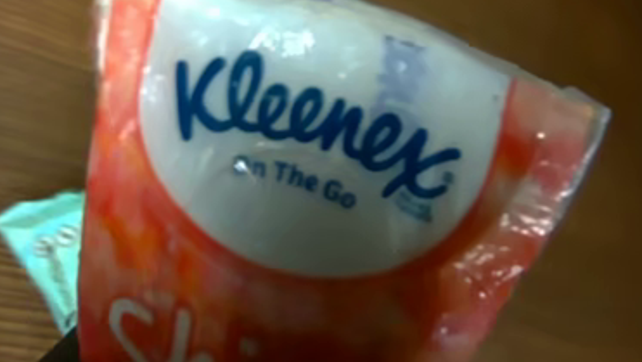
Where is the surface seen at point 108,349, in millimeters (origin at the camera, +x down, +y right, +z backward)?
(20, -25, -66)

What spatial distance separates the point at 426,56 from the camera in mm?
63

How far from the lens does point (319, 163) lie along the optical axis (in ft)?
0.201

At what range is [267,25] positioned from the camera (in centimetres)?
6.0

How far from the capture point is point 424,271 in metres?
0.065

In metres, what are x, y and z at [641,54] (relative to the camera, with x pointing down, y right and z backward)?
(-0.152, 0.377, -0.707)

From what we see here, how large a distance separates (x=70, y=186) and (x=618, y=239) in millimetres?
625

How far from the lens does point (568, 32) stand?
63.1cm

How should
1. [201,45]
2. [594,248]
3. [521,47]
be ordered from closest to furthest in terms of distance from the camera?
[201,45] < [521,47] < [594,248]

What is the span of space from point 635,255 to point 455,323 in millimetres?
762

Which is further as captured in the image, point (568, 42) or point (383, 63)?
point (568, 42)

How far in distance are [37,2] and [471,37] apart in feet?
1.291

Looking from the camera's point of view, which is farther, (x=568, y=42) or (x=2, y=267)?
(x=568, y=42)

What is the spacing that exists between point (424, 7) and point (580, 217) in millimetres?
313

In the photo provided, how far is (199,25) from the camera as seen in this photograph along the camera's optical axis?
5.9 cm

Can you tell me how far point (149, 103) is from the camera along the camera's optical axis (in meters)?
0.061

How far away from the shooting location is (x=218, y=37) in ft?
0.195

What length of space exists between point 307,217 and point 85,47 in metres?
0.352

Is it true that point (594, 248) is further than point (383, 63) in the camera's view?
Yes

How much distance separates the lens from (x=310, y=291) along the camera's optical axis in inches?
2.47

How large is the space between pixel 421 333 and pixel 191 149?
0.033 metres

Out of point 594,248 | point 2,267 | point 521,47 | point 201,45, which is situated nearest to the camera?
point 201,45

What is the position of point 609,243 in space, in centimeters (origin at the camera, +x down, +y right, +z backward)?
(7.0, 33.1, -70.2)
